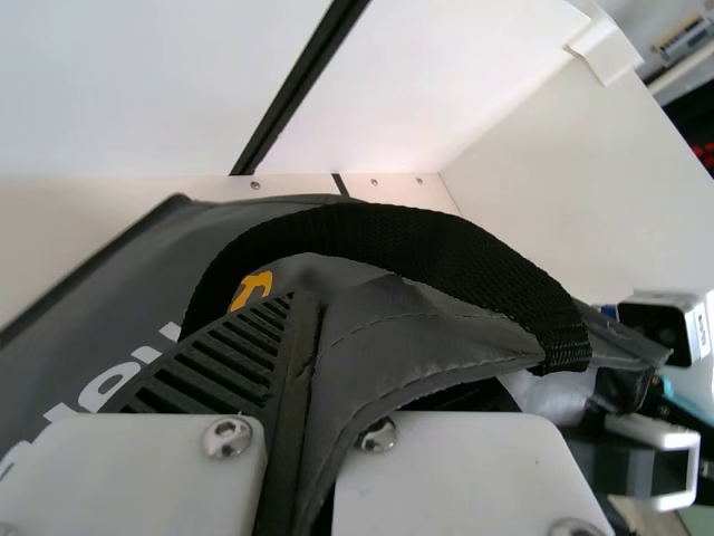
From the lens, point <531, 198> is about 0.822 meters away.
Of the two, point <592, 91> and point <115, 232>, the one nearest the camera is point <115, 232>.
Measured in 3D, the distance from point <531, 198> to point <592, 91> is 0.206 meters.
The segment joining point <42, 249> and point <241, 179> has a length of 0.271 meters.
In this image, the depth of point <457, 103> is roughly 0.724 meters.
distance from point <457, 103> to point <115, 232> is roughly 0.551 meters
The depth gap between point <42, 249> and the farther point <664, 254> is 0.251 meters.
